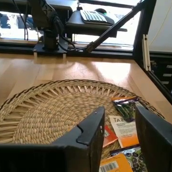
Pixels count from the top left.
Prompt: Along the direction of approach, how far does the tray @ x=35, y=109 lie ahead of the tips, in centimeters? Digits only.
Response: 20.3

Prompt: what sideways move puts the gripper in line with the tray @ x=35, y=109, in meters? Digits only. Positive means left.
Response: +0.160

